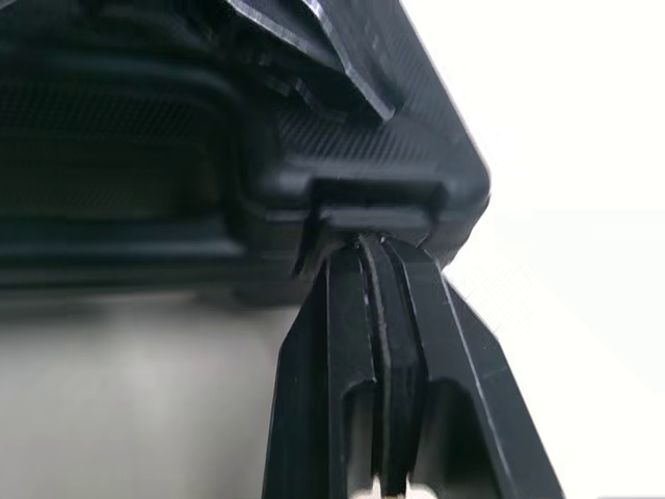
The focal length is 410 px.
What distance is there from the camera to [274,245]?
0.271ft

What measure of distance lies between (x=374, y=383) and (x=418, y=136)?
0.056 meters

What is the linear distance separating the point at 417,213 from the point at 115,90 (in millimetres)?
64

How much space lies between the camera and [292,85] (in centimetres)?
8.0

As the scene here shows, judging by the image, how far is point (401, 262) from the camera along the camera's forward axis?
71 mm

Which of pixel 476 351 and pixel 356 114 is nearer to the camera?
pixel 476 351

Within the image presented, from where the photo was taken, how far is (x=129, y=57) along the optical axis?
75 mm

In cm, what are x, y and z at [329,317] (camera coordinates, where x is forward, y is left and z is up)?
(6.3, 0.0, -1.0)

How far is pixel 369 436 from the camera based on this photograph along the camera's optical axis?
59mm

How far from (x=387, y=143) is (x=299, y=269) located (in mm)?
32

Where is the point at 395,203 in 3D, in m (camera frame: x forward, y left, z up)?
(0.085, -0.013, 0.010)

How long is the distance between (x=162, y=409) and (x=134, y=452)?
0.037 ft

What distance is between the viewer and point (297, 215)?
78 millimetres

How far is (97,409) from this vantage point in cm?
10.2

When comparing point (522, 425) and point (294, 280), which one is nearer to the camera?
point (522, 425)

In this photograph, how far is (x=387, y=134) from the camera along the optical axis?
8.6cm

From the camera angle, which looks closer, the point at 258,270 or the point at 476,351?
the point at 476,351

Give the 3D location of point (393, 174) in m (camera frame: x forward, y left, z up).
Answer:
(0.082, -0.012, 0.015)

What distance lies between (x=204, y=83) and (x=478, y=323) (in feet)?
0.221

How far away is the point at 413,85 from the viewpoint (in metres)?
0.097
